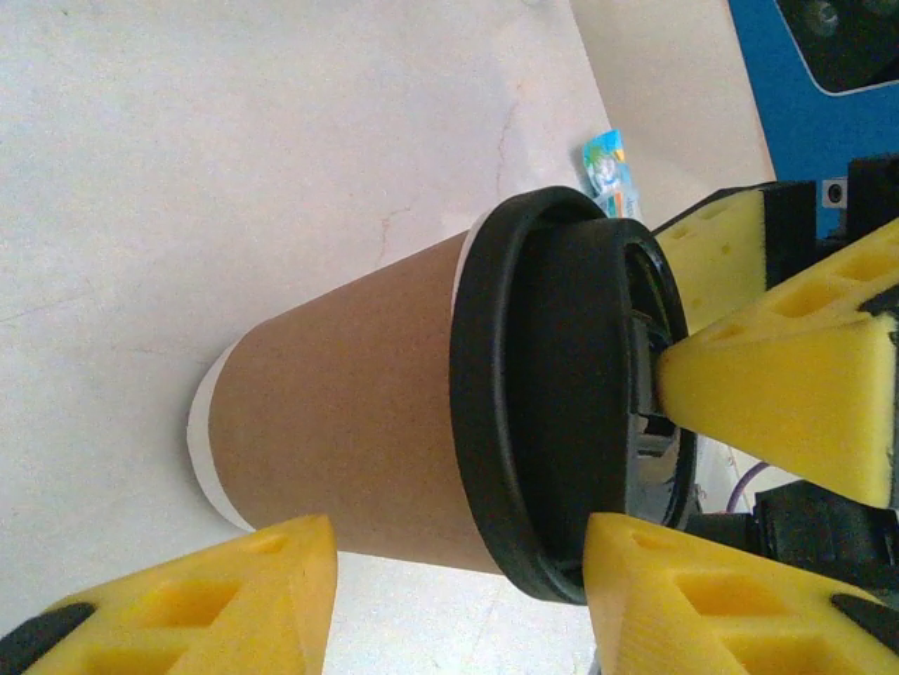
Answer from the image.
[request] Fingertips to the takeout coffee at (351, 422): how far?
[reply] Approximately 0.030 metres.
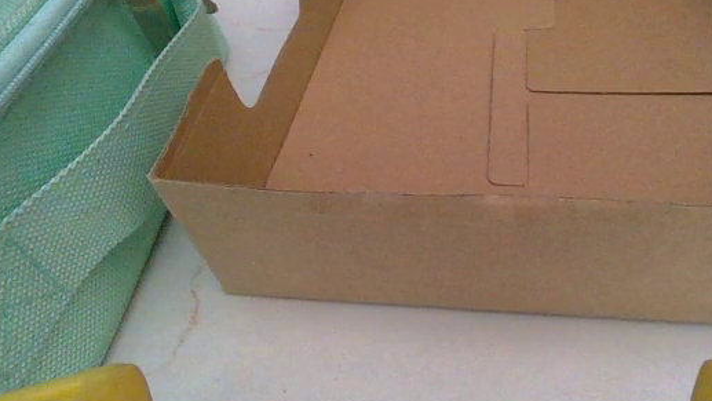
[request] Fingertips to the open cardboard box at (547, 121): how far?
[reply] Approximately 0.152 metres.
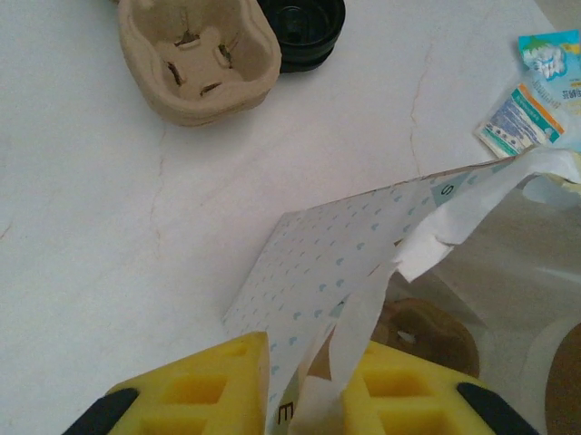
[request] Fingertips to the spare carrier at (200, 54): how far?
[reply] Approximately 0.277 metres.
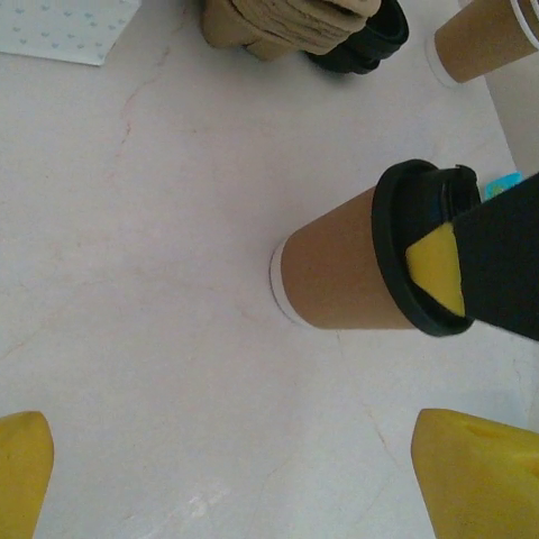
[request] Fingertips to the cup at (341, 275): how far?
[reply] Approximately 0.141 metres.
